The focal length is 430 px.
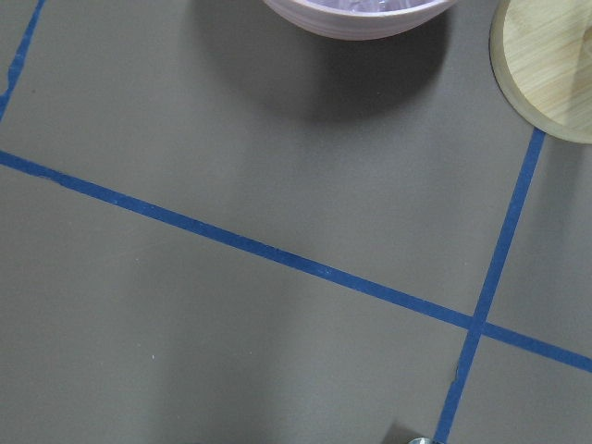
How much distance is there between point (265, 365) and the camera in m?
0.317

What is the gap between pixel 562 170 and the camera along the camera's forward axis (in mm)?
329

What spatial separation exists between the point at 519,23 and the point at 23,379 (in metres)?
0.457

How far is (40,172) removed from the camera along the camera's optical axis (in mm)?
326

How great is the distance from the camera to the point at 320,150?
1.079 ft

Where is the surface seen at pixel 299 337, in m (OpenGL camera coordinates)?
(0.002, -0.087, -0.319)

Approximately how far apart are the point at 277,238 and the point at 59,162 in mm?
176

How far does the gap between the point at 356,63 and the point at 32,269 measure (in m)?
0.293

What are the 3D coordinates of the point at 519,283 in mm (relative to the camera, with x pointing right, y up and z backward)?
(168, -47, -322)

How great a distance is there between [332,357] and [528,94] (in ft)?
0.806

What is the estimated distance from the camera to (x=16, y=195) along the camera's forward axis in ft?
1.064

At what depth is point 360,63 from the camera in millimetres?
334

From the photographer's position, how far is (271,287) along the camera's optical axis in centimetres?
32.1

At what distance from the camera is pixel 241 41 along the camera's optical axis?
0.335m

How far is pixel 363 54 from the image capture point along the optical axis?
33.5cm

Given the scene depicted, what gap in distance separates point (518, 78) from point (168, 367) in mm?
339

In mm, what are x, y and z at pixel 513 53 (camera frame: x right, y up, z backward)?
(164, 127, -323)

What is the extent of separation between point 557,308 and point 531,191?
0.297ft
